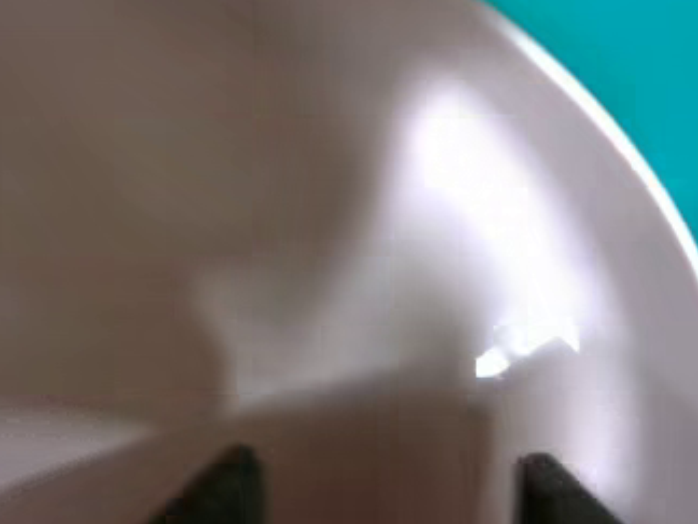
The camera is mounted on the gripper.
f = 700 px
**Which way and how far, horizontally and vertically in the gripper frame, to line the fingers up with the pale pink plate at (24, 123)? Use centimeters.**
left: 4.2 and up: 4.8

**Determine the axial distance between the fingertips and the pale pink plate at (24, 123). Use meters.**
0.008

